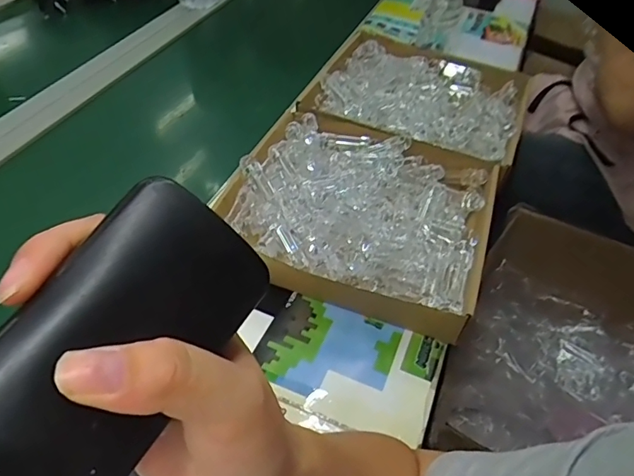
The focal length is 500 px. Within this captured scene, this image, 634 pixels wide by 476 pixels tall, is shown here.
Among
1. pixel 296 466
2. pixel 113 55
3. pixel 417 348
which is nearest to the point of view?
pixel 296 466

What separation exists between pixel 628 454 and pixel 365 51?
2.459 ft

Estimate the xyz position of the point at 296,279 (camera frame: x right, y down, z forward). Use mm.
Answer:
(-23, 45, 542)

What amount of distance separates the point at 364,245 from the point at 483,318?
415 mm

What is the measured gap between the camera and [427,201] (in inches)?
24.00

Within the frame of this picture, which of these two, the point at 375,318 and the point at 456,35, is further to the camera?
the point at 456,35

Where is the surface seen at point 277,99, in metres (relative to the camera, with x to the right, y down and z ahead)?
(-0.101, -0.352, 1.270)

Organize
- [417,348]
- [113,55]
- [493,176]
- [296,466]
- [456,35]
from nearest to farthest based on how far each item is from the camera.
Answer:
[296,466]
[417,348]
[493,176]
[113,55]
[456,35]

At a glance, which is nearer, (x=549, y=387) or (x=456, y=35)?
(x=549, y=387)

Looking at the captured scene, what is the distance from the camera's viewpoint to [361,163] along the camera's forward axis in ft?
2.08

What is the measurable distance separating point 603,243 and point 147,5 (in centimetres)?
109.8

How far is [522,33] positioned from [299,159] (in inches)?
31.32

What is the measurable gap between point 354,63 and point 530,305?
49.5 cm

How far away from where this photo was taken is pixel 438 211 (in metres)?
0.61

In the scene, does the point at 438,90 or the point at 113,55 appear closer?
the point at 438,90

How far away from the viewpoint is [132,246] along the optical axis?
148 mm

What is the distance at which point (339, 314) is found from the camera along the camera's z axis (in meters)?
0.55

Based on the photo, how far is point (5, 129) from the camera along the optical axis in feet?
2.46

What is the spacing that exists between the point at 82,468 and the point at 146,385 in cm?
3.1

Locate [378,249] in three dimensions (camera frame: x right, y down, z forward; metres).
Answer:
(0.065, 0.012, 0.530)

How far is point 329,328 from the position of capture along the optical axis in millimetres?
538

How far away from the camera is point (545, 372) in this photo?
2.336 ft

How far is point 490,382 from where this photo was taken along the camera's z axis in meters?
0.77
